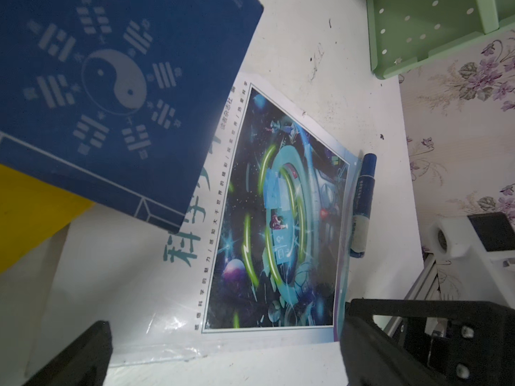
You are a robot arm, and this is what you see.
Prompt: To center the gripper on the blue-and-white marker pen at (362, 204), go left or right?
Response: Right

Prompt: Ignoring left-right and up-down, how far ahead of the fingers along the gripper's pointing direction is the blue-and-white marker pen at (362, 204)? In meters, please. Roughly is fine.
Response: 0.18m

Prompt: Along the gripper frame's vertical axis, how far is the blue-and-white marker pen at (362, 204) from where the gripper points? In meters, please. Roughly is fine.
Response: Down by 0.05m

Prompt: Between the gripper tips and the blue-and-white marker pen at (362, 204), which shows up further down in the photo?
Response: The gripper tips

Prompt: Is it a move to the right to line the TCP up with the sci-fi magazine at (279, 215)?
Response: Yes

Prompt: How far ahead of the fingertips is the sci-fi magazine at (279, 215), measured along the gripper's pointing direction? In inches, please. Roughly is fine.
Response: 4in

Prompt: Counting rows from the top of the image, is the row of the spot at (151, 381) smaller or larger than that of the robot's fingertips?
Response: Larger

